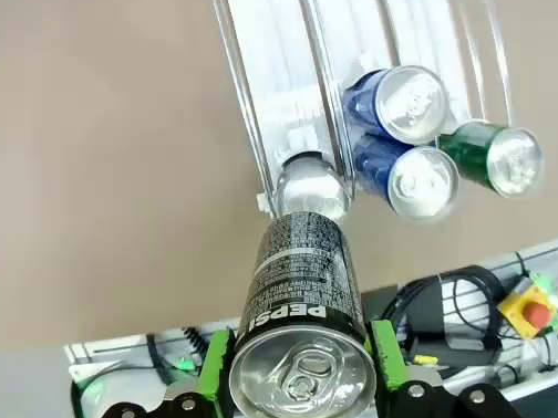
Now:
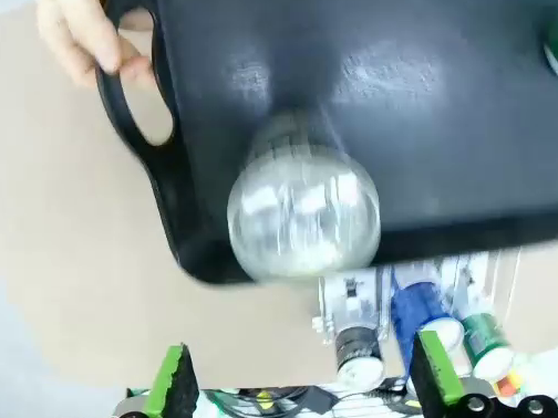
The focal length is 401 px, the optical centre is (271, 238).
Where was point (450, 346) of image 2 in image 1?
[434, 119]
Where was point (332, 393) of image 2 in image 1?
hidden
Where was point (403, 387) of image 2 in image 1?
[407, 335]
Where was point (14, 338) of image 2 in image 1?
out of view
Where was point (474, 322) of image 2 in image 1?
[466, 129]
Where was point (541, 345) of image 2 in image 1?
out of view
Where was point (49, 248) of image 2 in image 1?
out of view
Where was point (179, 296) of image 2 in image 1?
[91, 189]
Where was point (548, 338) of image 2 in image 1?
out of view
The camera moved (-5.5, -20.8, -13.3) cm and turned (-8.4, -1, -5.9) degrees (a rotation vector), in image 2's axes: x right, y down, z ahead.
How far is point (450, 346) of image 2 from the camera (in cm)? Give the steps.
Same point in image 1: (434, 119)
Lens distortion: too large to triangulate
Estimated depth ≈ 36.1 cm
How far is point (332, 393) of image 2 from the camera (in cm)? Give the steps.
Same point in image 1: hidden, so can't triangulate
Estimated depth ≈ 79.9 cm
